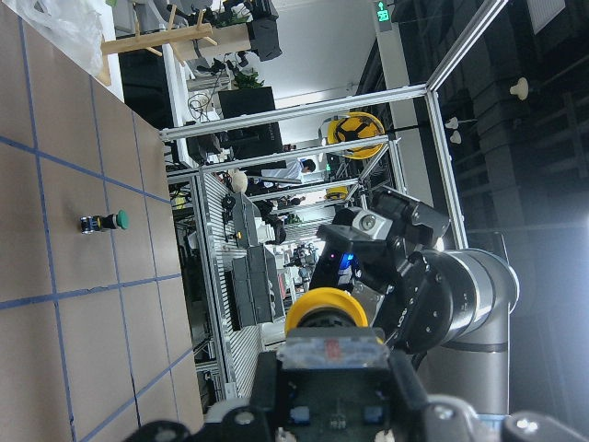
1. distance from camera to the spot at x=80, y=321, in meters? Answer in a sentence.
The range from the camera to the spot at x=80, y=321 is 0.760 meters.
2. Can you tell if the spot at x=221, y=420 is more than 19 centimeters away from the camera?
No.
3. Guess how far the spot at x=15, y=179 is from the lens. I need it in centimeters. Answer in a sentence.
In camera coordinates, the spot at x=15, y=179 has a depth of 64.8 centimeters.
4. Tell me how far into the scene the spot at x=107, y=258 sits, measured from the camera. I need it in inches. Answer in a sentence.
The spot at x=107, y=258 lies at roughly 35.8 inches from the camera.
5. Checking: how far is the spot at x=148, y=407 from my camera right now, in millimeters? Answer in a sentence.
The spot at x=148, y=407 sits 984 millimeters from the camera.
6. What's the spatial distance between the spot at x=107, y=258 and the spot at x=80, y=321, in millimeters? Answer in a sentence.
The vector from the spot at x=107, y=258 to the spot at x=80, y=321 has a length of 181 millimeters.
